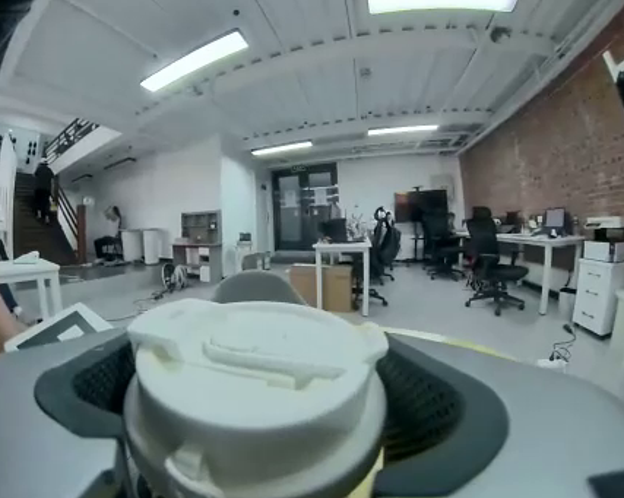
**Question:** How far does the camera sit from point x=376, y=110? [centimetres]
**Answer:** Somewhere near 353.6 centimetres.

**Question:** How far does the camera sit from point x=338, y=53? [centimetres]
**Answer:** Somewhere near 191.5 centimetres.

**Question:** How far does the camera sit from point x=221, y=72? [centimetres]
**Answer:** Somewhere near 205.2 centimetres.

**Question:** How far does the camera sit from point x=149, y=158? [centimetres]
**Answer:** Somewhere near 384.5 centimetres.

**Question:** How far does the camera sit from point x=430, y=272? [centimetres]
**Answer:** Somewhere near 424.9 centimetres.

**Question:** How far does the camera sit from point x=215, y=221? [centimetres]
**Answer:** Somewhere near 376.4 centimetres.

